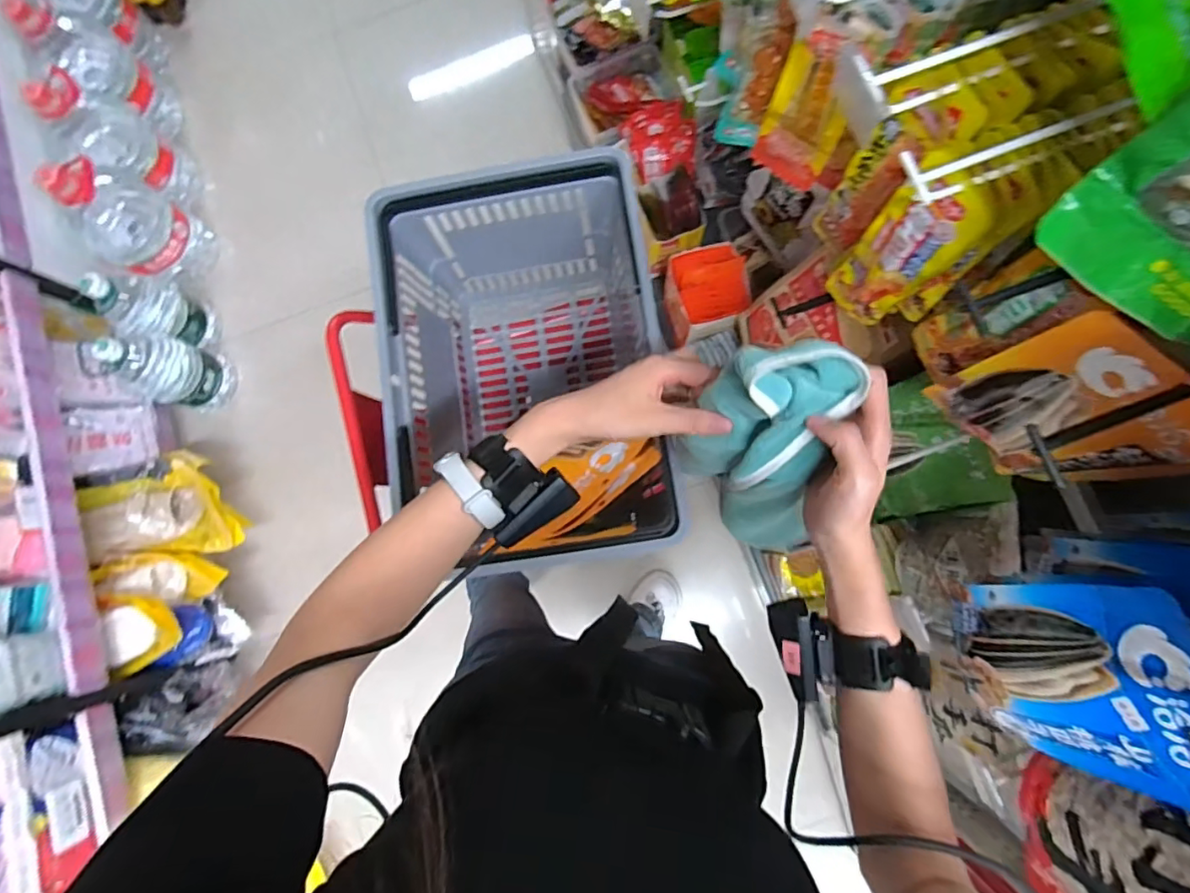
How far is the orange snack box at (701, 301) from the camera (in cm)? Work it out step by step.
Endpoints: (707, 245), (707, 336)
Physical span ≈ 16.2 cm
Span in pixels = 336 - 245 = 91 px
Focal length ≈ 570 px
Distance = focal length * physical span / span in pixels = 570 * 16.2 / 91 = 101.5 cm
